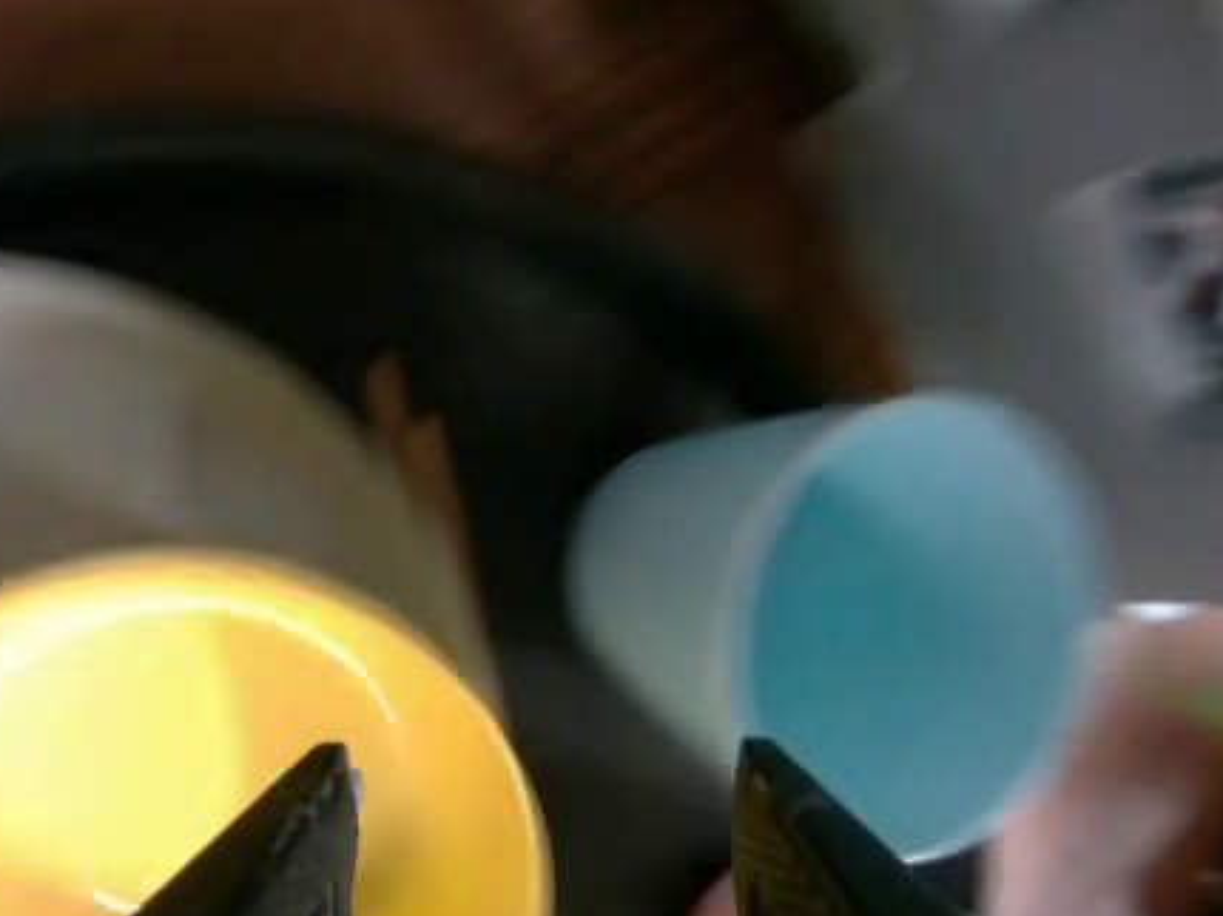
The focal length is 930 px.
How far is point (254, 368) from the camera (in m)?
0.17
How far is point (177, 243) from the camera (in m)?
0.18
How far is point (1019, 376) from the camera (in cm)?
23.5
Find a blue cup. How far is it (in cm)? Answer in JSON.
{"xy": [837, 584], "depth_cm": 19.0}
